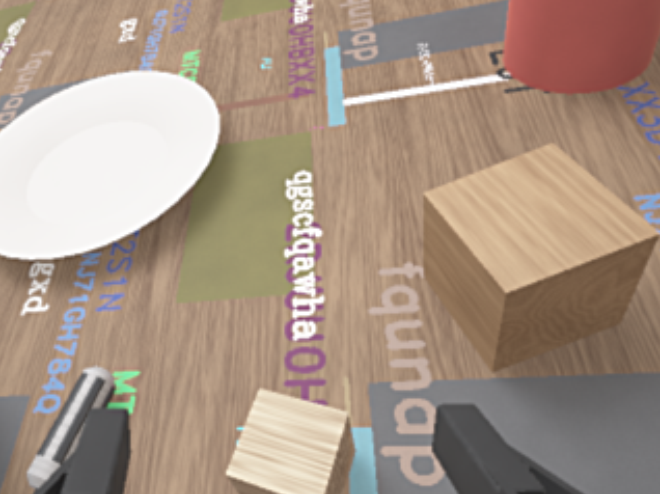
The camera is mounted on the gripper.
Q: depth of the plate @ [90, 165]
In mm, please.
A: It's about 334mm away.
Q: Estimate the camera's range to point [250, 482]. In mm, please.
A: Estimated at 180mm.
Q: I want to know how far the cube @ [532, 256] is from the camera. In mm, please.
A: I'd say 202mm.
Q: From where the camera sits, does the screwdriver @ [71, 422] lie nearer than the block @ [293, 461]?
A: No.
